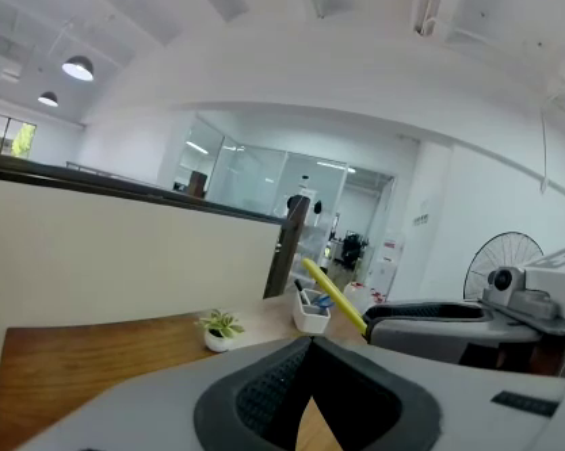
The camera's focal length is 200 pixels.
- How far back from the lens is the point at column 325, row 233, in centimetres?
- Looks like 368.1 centimetres.
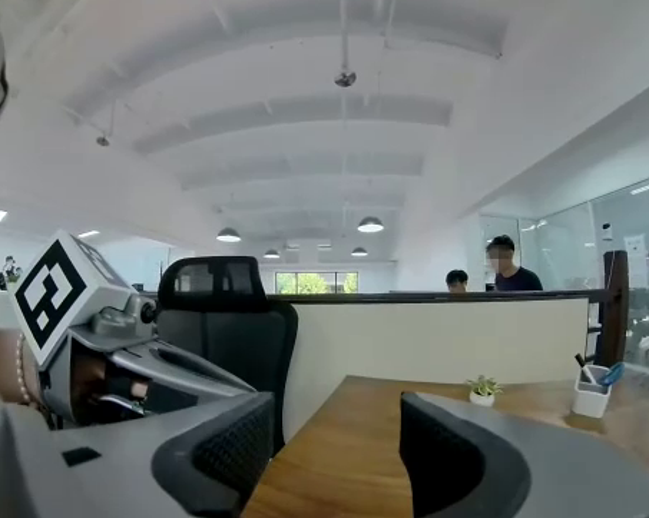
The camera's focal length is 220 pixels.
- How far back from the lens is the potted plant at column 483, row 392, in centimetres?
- Looks like 37.9 centimetres.
